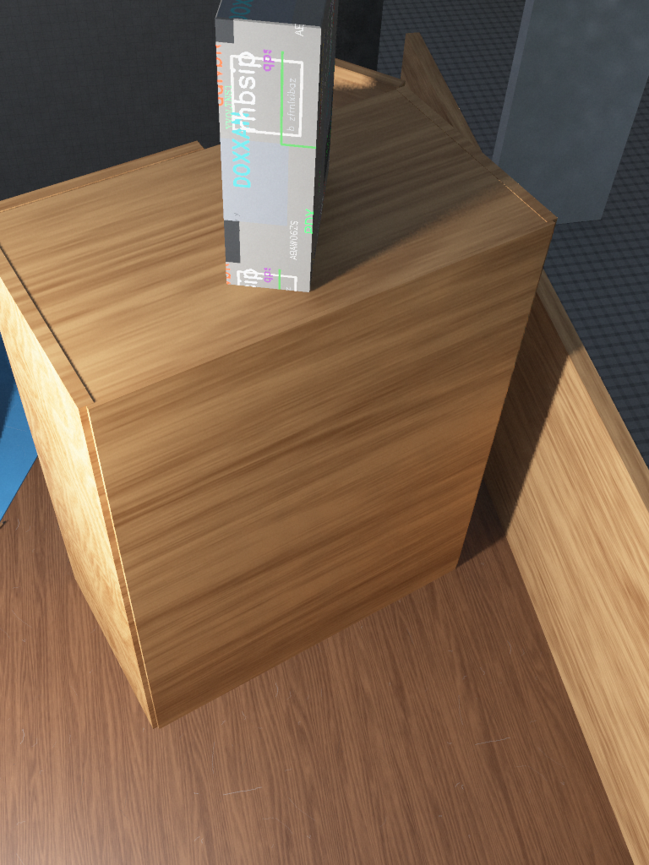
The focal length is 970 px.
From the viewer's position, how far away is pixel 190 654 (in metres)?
0.975

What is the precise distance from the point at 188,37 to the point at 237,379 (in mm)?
984

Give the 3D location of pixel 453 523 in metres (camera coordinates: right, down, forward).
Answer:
(0.146, 0.103, 1.103)

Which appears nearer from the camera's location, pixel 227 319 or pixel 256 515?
pixel 227 319

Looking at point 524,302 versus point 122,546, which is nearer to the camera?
point 122,546

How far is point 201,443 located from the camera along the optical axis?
73.6 cm

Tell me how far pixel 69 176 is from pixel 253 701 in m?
0.983

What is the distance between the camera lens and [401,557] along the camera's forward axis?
109.1cm

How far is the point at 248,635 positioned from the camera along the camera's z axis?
1017mm

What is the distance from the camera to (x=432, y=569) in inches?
45.92

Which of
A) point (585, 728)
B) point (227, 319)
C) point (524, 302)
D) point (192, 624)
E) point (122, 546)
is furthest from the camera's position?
point (585, 728)

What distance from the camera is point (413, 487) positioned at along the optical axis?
985mm

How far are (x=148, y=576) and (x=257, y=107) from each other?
0.409m

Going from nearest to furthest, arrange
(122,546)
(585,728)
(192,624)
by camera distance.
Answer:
(122,546), (192,624), (585,728)

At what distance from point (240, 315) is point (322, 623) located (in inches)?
19.77

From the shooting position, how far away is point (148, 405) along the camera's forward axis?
67.2 centimetres

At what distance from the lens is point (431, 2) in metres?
3.578

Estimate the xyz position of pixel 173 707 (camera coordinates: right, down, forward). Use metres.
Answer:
(-0.162, 0.295, 1.042)

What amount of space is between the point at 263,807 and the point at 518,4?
10.965 feet

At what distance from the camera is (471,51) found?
337.1 cm

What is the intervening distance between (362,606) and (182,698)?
0.231 m

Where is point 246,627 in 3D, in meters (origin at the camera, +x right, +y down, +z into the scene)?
(-0.080, 0.200, 1.001)
